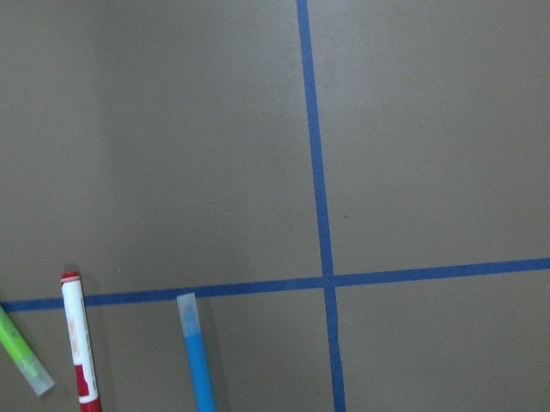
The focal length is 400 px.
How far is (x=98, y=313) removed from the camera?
1.161 feet

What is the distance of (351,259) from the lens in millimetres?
354

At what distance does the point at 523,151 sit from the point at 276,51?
24.5 cm

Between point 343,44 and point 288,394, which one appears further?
point 343,44

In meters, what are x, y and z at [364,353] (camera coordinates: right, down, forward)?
(0.078, 0.130, 0.347)

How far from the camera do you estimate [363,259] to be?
35.4 centimetres

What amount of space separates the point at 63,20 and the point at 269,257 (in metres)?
0.300

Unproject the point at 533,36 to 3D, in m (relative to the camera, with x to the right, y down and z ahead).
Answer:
(0.242, -0.158, 0.370)

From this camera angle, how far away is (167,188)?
1.190 ft

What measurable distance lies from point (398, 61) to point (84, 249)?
1.103 feet

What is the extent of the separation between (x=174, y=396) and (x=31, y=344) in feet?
0.448

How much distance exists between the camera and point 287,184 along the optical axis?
1.185ft

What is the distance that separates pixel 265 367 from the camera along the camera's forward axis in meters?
0.347

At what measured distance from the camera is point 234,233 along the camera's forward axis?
14.10 inches

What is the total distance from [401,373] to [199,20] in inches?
14.66

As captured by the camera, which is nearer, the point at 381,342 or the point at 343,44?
the point at 381,342

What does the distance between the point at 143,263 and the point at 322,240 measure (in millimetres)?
163

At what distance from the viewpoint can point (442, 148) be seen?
0.362 meters

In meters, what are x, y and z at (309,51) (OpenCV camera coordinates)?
(0.032, -0.144, 0.372)
